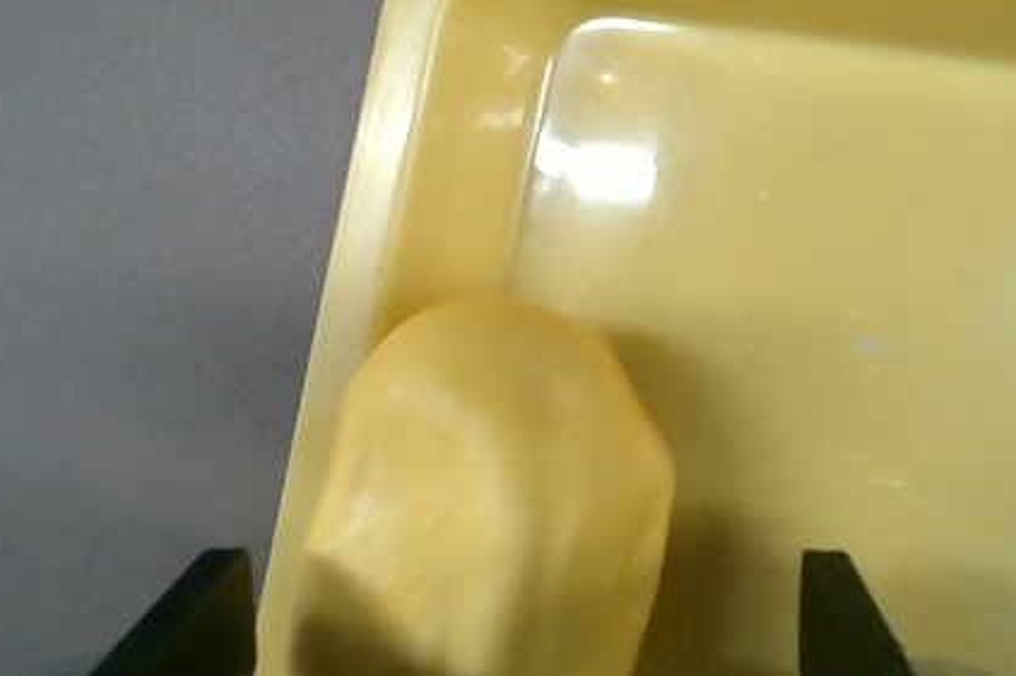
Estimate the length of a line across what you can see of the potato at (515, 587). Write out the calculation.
True size ≈ 6.2 cm
Edges: (309, 529), (645, 624)
Size in pixels = √((645 − 309)² + (624 − 529)²) = 349 px
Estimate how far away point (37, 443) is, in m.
0.245
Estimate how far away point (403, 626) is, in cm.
15.0
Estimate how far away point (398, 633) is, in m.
0.149
